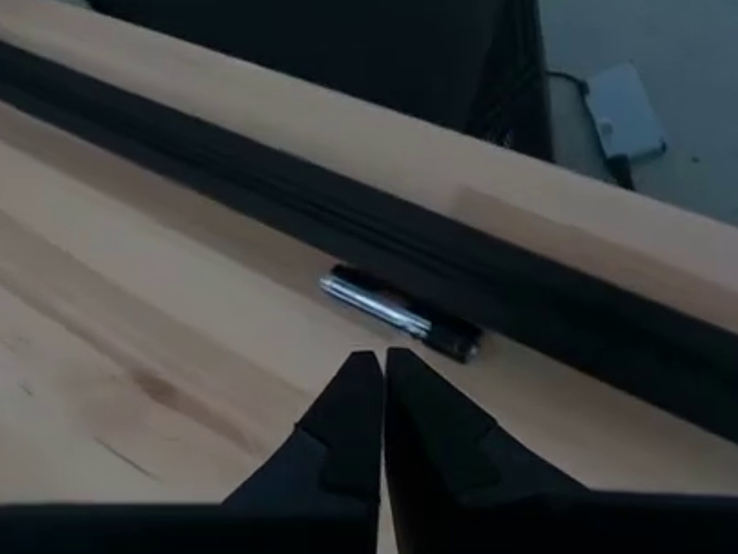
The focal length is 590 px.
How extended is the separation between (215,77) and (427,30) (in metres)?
0.41

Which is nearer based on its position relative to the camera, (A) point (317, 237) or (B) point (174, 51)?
(A) point (317, 237)

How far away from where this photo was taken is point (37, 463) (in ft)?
0.67

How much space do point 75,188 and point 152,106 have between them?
5.5 cm

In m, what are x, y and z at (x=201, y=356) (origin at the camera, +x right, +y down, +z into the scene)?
(-0.053, 0.025, 0.185)

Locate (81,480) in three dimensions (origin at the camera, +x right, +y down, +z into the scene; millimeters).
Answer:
(-100, 71, 198)

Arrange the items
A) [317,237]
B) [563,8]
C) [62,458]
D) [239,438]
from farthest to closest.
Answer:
[563,8], [62,458], [239,438], [317,237]

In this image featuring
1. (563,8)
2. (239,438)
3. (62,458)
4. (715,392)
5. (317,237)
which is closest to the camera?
(715,392)

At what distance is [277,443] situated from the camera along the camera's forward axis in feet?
0.57

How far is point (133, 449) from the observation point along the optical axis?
191mm

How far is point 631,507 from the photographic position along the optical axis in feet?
0.12

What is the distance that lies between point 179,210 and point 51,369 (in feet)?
0.25

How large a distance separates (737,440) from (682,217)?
0.160 feet

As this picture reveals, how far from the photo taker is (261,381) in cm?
17.7

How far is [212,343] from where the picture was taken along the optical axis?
0.18m

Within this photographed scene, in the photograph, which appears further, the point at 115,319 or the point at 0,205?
the point at 0,205

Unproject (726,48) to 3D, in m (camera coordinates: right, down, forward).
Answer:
(0.521, -0.336, 0.915)

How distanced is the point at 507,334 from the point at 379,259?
3.5 centimetres

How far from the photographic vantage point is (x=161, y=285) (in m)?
0.19

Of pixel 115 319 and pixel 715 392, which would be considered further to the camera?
pixel 115 319

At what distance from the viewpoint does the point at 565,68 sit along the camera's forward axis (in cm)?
98.5

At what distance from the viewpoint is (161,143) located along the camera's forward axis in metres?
0.17
